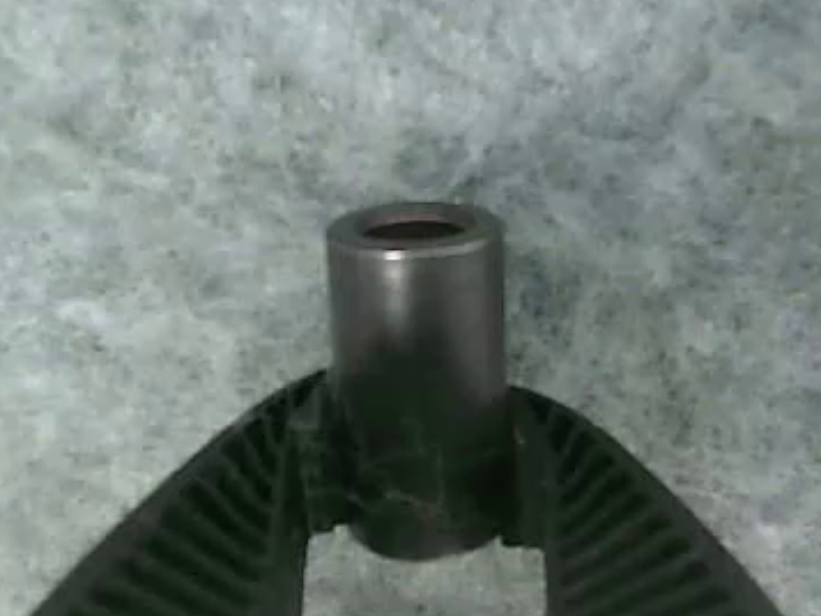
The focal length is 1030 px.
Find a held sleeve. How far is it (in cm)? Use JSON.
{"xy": [415, 322], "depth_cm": 10.4}
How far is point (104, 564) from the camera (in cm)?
9.0
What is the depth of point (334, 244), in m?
0.106
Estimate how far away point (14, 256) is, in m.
0.121
